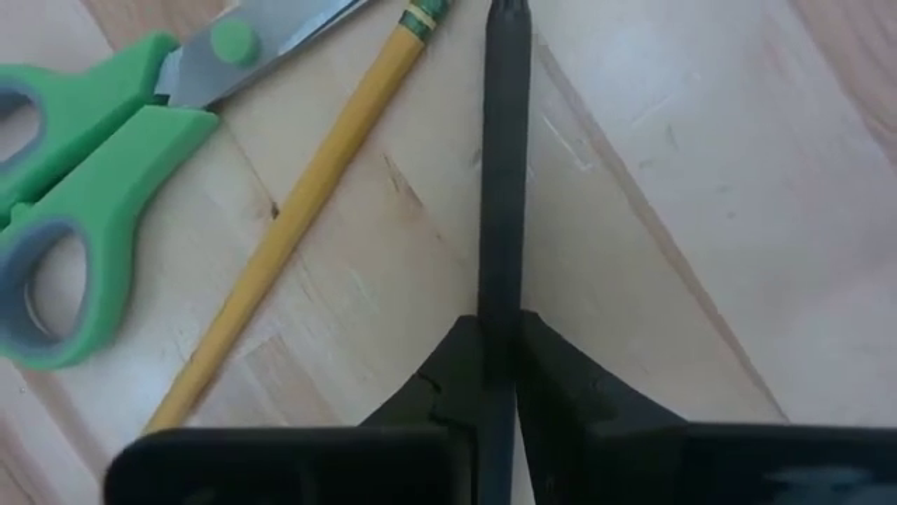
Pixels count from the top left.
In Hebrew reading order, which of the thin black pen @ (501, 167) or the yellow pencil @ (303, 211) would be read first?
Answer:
The thin black pen
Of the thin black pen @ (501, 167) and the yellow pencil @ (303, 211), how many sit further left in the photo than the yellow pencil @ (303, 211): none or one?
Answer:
None
